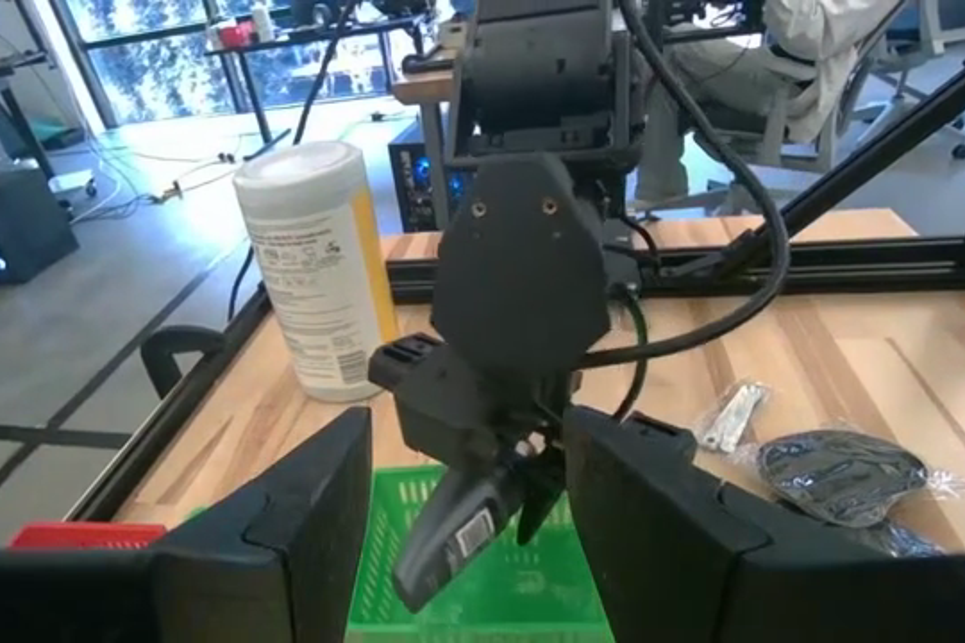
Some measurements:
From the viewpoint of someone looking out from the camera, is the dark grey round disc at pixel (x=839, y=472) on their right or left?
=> Right
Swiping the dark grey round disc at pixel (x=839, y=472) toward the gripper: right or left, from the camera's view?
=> Left
